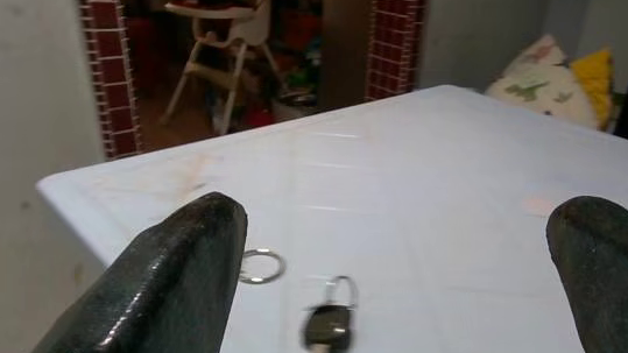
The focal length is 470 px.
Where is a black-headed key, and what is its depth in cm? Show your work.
Pixel: (327, 330)
Edges: (302, 340), (350, 346)
Apparent span = sqrt((350 - 302)^2 + (346 - 340)^2) = 48 px
Real span ≈ 3.1 cm
Depth = focal length * real span / apparent span = 470 * 3.1 / 48 = 30.4 cm
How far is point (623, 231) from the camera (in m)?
0.08
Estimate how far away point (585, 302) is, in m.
0.09
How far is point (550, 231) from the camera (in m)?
0.10
